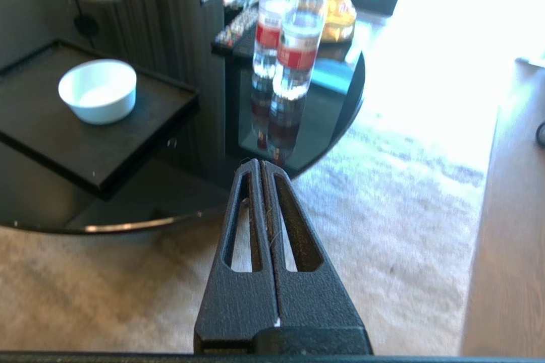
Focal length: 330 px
**Tell me how far into the scene the dish sits, measured from the camera. In centimetres, please. Tell me briefly.**
It's 56.5 centimeters away.

**How wide must the gripper open to fit around the dish? In centimetres, please. Tell me briefly.**
Probably around 12.2 centimeters.

**Straight-line distance, the dish to the tray? In centimetres, please. Tell me briefly.**
Roughly 13.3 centimeters.

**What depth would a depth sensor at the camera report for the tray? In centimetres, please. Tell me briefly.**
Its depth is about 54.2 centimeters.

